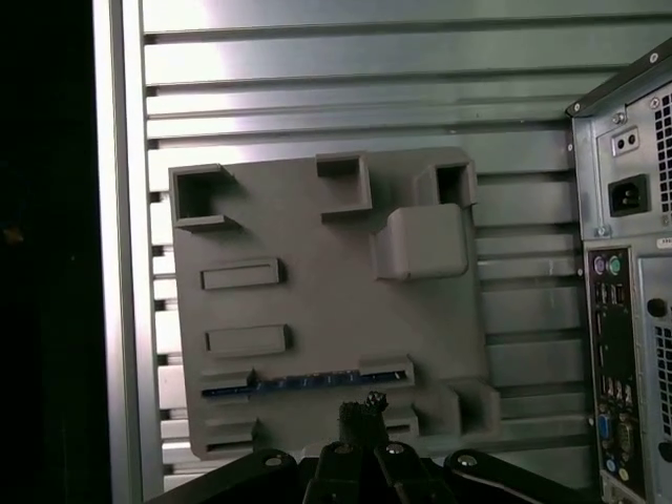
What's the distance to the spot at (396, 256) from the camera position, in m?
0.164

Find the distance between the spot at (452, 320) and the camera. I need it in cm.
30.0

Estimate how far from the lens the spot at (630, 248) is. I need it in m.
0.252

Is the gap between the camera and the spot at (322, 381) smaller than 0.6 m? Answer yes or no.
Yes

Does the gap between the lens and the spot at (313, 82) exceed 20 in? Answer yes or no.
No

